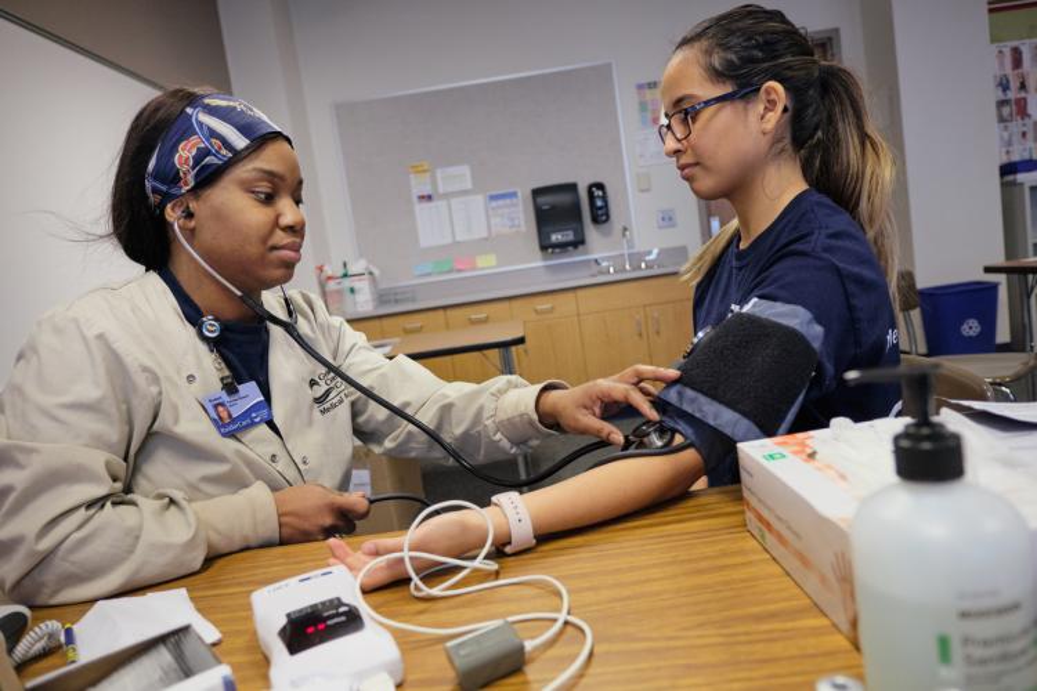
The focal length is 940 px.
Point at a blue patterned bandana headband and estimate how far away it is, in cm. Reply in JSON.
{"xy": [202, 144], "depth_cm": 111.3}
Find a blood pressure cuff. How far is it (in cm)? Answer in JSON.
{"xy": [743, 380], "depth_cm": 88.0}
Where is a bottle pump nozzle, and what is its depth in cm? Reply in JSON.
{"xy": [921, 433], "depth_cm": 51.3}
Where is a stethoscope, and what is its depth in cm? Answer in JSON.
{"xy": [629, 448], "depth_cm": 99.7}
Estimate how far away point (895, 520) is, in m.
0.506
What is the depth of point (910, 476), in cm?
51.2
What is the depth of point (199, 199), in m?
1.135
